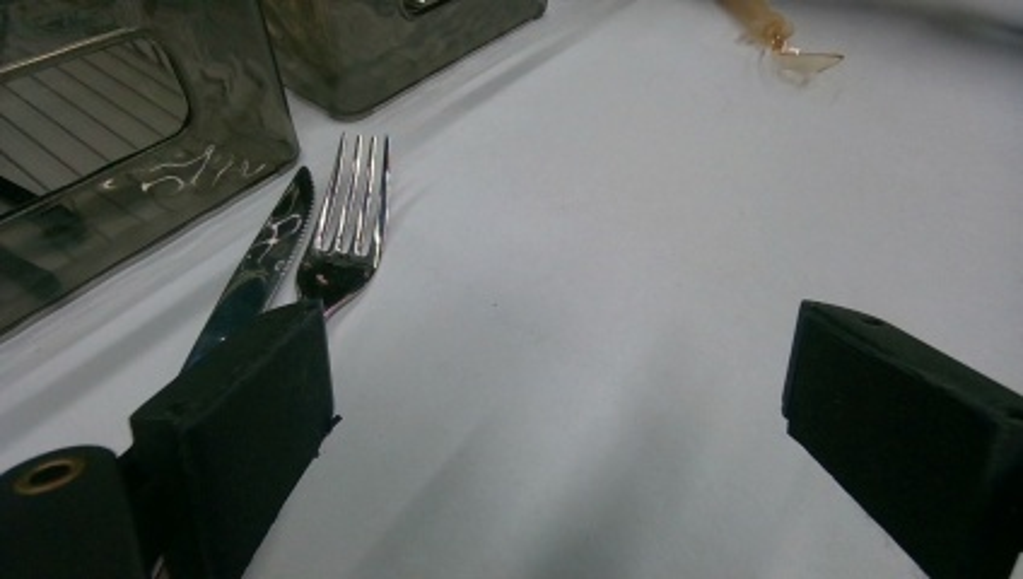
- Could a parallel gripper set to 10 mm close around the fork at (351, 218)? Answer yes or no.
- no
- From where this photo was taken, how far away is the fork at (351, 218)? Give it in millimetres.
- 182 mm
